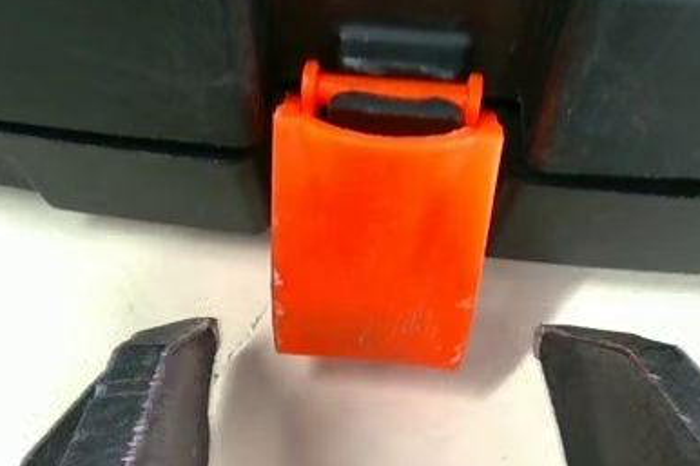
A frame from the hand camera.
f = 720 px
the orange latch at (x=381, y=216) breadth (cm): 3
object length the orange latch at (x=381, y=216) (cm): 4
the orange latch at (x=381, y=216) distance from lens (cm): 9
